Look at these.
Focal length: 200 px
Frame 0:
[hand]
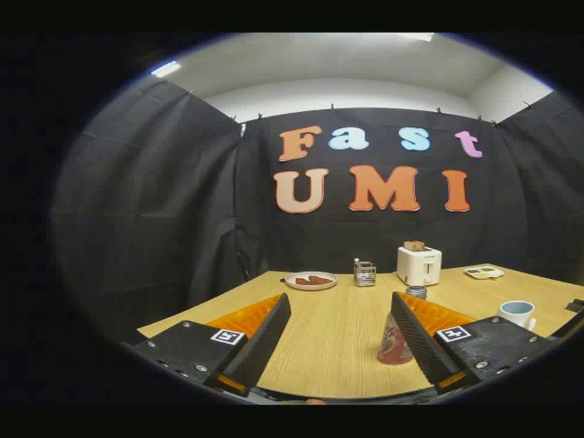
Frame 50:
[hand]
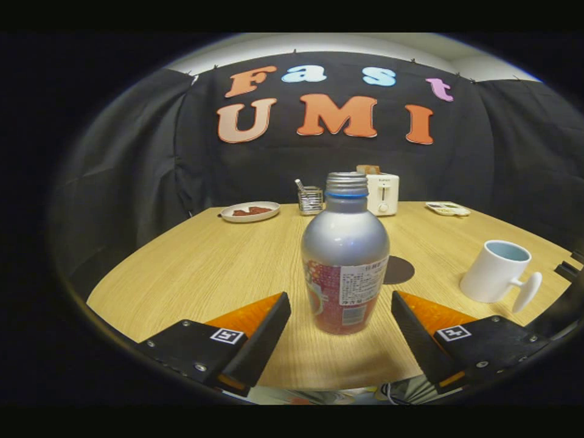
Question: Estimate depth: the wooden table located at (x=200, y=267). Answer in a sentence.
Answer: It's about 30.7 centimeters away.

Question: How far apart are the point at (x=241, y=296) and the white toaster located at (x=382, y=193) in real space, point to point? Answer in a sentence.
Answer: It's about 46.7 centimeters.

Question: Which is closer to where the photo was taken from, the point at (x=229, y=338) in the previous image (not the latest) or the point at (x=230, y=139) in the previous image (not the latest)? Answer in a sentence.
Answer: Pretty sure it's the point at (x=229, y=338) in the previous image (not the latest).

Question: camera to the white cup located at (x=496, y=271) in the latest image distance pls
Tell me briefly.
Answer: Estimated at 11.0 centimeters.

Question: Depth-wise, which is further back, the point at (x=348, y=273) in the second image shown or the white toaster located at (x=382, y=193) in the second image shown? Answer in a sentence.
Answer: The more distant is the white toaster located at (x=382, y=193) in the second image shown.

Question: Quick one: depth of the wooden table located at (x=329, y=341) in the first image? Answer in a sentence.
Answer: That's 32.0 centimeters.

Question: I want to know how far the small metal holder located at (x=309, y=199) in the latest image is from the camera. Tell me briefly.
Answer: About 57.3 centimeters from the camera.

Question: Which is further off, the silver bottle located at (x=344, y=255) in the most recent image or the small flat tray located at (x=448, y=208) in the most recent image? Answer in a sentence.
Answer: The more distant is the small flat tray.

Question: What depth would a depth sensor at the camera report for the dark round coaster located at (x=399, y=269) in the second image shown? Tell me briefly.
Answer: Approximately 24.3 centimeters.

